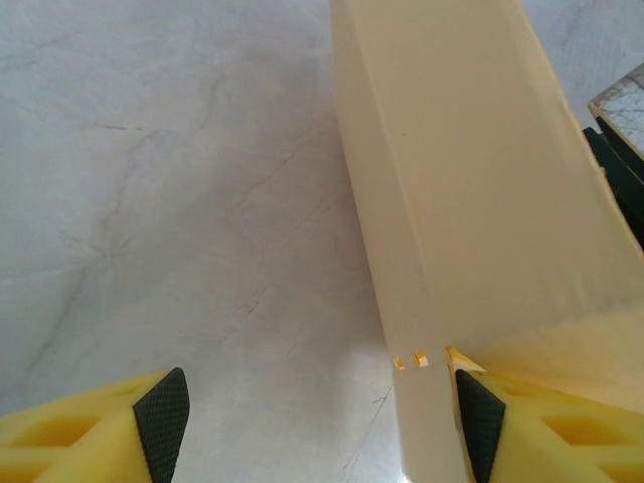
closer: the spot at pixel column 548, row 352 or the spot at pixel column 206, row 299 = the spot at pixel column 548, row 352
the spot at pixel column 517, row 290 or the spot at pixel column 370, row 260 in front = the spot at pixel column 517, row 290
distance camera to the spot at pixel column 102, row 203 = 18.5 cm
the spot at pixel column 594, row 265 distance from lens = 7.4 cm
depth of the spot at pixel column 74, row 288 = 17.0 cm
3D dist the spot at pixel column 74, row 288 to the spot at pixel column 206, row 299 = 5.6 cm
